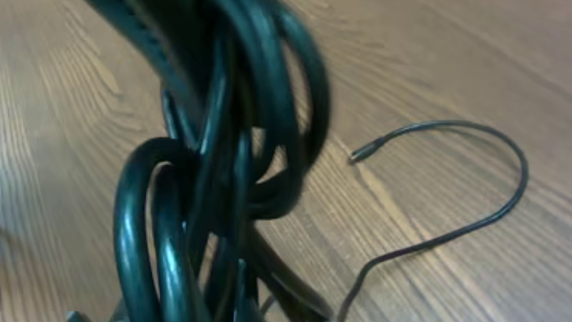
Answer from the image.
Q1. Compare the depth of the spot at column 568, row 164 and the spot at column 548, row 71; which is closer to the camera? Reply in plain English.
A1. That's the spot at column 568, row 164.

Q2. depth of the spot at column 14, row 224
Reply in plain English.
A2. Roughly 457 mm.

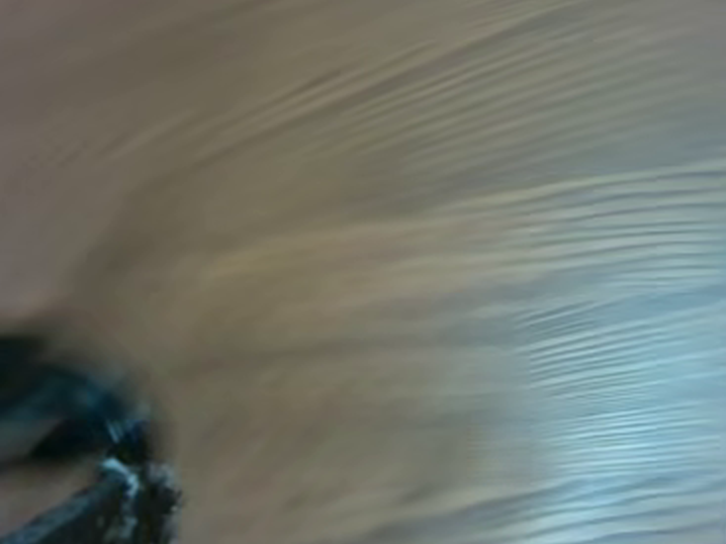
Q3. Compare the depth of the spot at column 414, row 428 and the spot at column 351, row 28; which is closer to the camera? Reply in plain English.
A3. That's the spot at column 414, row 428.

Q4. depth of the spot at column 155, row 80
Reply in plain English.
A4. Roughly 552 mm.

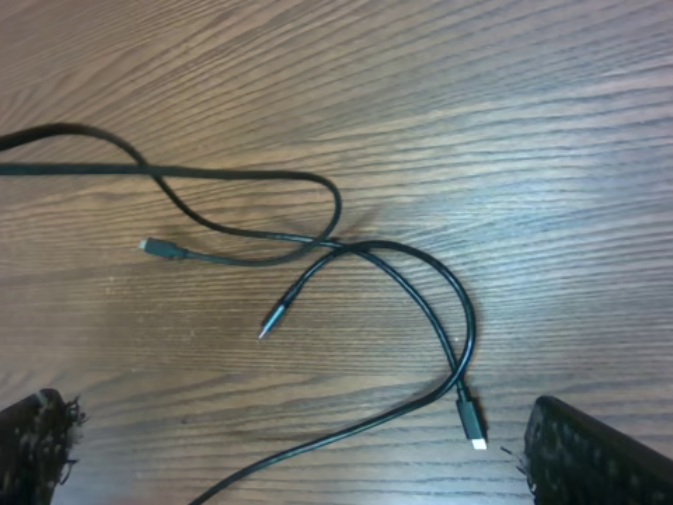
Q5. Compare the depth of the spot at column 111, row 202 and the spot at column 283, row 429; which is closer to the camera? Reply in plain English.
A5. That's the spot at column 283, row 429.

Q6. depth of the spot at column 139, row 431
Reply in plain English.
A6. Roughly 362 mm.

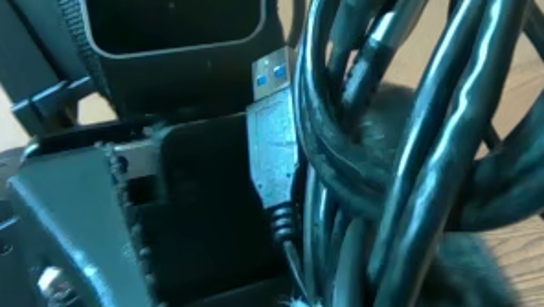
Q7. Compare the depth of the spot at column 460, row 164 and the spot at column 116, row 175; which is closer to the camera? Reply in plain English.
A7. That's the spot at column 460, row 164.

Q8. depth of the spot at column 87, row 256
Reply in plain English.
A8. Roughly 129 mm.

